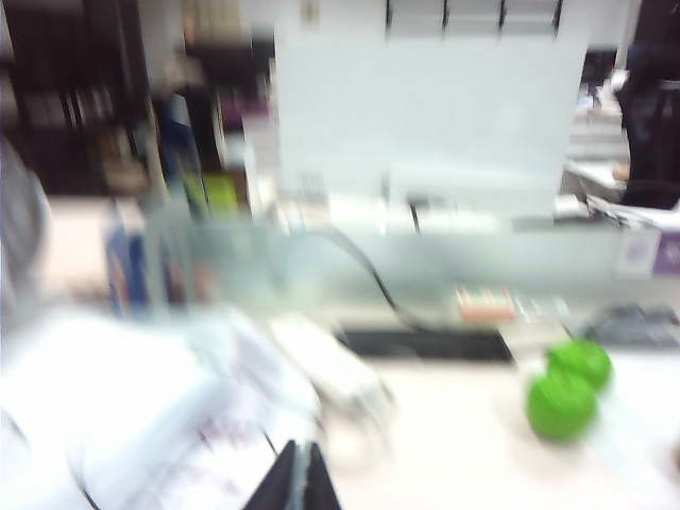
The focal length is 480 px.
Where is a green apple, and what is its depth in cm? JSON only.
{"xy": [560, 403], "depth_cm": 52.7}
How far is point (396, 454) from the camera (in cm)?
53.4
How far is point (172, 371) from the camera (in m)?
0.528
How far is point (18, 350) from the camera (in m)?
0.566
